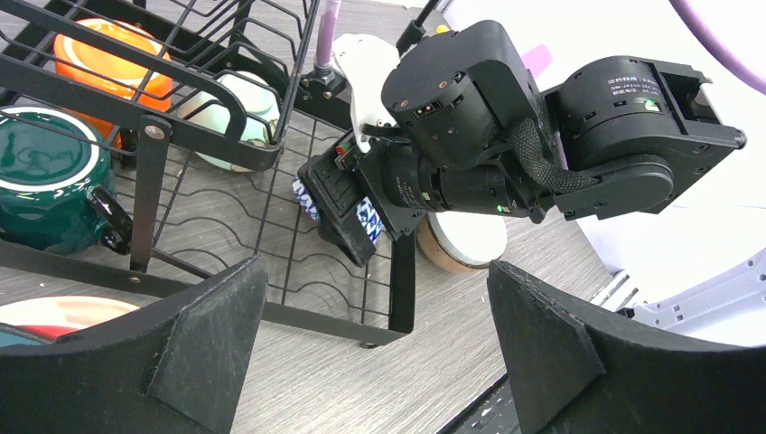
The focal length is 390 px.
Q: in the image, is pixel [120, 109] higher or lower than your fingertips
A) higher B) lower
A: A
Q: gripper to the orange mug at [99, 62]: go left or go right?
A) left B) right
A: A
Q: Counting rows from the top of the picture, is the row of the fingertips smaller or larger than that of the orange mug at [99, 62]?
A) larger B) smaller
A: A
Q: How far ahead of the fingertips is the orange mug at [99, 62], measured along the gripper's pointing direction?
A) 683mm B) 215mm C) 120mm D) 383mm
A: B
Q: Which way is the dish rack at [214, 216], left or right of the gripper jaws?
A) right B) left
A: B
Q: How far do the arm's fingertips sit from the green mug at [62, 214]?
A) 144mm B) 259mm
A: B
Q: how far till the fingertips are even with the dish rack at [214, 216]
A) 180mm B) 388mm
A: A
